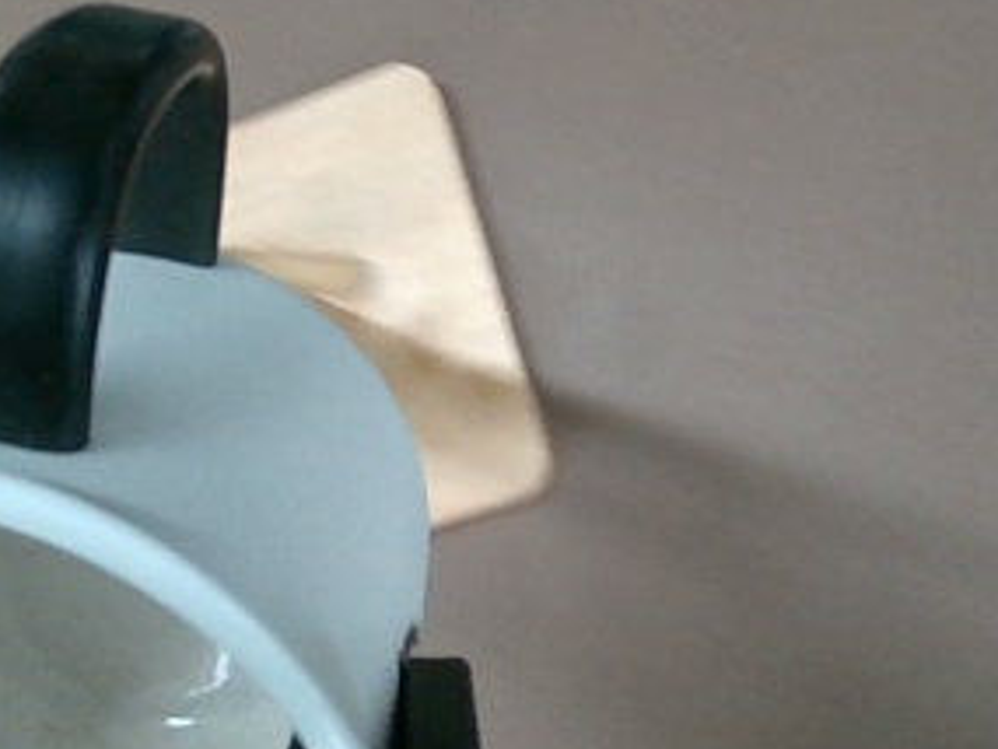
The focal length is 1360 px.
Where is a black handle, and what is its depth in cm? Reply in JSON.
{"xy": [92, 152], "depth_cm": 12.6}
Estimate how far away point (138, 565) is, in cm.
12.1
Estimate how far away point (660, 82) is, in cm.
47.7
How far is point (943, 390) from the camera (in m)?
0.43
